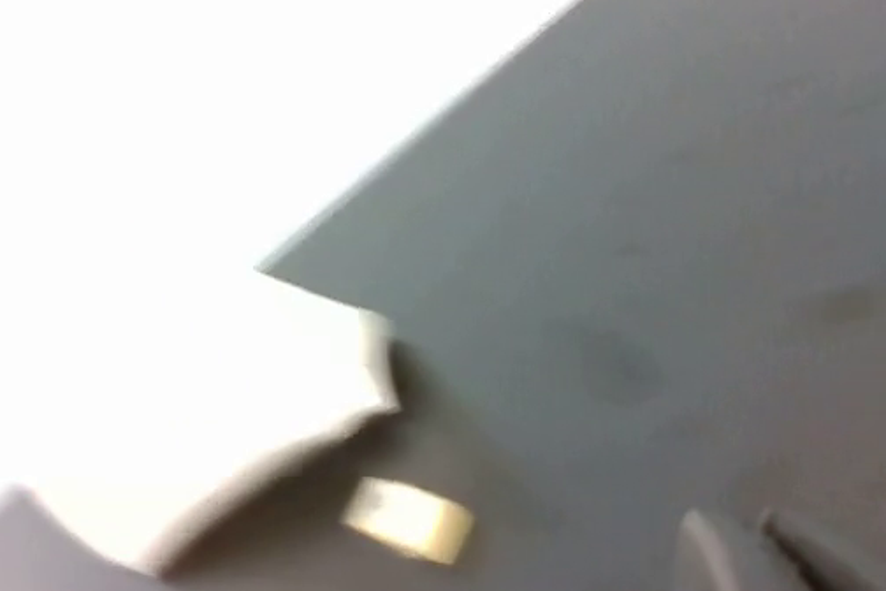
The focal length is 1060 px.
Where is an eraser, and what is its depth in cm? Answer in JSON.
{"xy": [410, 521], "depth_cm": 41.7}
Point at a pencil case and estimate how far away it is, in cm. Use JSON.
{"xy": [280, 405], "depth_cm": 49.8}
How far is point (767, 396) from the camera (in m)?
0.328
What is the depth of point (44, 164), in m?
0.690
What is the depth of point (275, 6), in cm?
62.5
